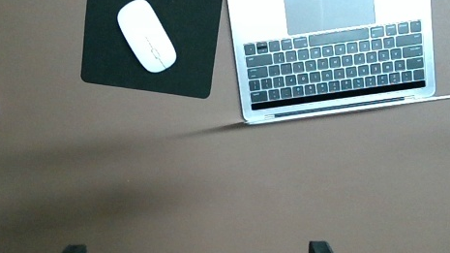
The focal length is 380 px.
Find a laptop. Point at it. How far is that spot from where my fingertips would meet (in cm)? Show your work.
Where the fingertips would meet: pixel (200, 251), depth ≈ 16.4 cm
Laptop: pixel (333, 42), depth ≈ 57.0 cm
Forward = object depth - fingertip depth = 57.0 - 16.4 = 40.6 cm
Right of the fingertips ≈ 17.7 cm
Down from the fingertips ≈ -16.5 cm
Total distance = √(forward² + right² + down²) = √(40.6² + 17.7² + (-16.5)²) = 47.3 cm
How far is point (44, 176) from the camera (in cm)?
61.6
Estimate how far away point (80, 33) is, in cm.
58.1
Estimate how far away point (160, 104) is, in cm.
59.6
